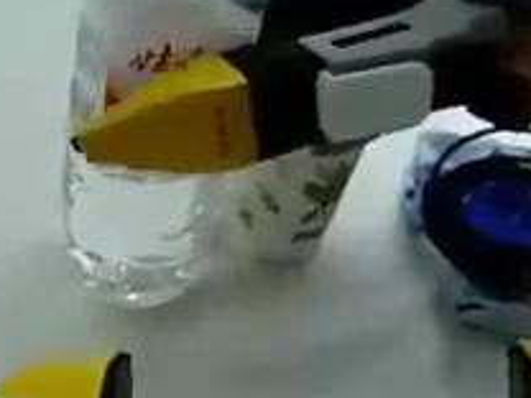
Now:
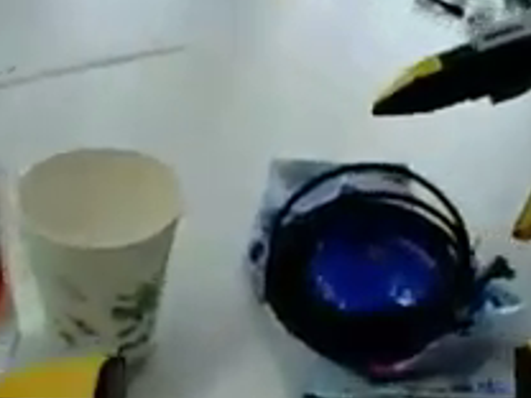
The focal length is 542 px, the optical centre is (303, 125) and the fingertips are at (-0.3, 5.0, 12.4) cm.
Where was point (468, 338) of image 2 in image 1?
out of view
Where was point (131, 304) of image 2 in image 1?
[322, 186]
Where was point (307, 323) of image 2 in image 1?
[459, 249]
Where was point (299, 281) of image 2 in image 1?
[452, 216]
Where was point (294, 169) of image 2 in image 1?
[439, 137]
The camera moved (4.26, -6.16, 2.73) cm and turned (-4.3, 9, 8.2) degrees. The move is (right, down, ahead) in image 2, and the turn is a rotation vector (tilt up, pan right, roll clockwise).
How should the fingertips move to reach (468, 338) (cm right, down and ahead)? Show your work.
Match in image 1: out of view, so can't triangulate
Estimated depth ≈ 23.7 cm
Right of the camera ≈ 7.9 cm
Down from the camera ≈ 10.2 cm
From the fingertips = (right, down, depth) − fingertips = (7.9, 10.2, 23.7) − (-0.3, 5.0, 12.4) = (8.2, 5.2, 11.3) cm
If I closed now, would that point be between the fingertips? no
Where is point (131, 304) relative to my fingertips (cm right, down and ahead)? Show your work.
Match in image 1: (322, 186)
Lens distortion: too large to triangulate
Estimated depth ≈ 19.6 cm
Right of the camera ≈ -6.7 cm
Down from the camera ≈ 7.0 cm
From the fingertips = (right, down, depth) − fingertips = (-6.7, 7.0, 19.6) − (-0.3, 5.0, 12.4) = (-6.4, 2.0, 7.2) cm
If I closed now, would that point be between the fingertips? no
